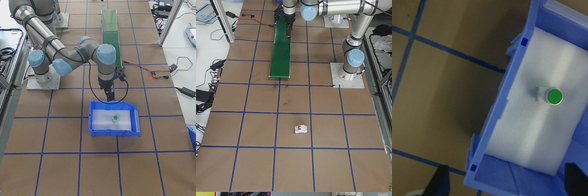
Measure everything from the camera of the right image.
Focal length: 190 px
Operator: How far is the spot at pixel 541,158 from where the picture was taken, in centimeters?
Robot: The camera is 41.9 cm from the spot at pixel 541,158.
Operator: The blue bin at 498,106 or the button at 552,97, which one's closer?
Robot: Looks like the blue bin.
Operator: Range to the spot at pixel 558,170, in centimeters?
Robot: It's 42.3 cm away.
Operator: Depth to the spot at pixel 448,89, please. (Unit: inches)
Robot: Depth: 15.6 in.
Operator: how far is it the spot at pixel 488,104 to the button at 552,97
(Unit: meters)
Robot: It comes to 0.131 m.
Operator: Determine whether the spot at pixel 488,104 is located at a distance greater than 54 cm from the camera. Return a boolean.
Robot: False
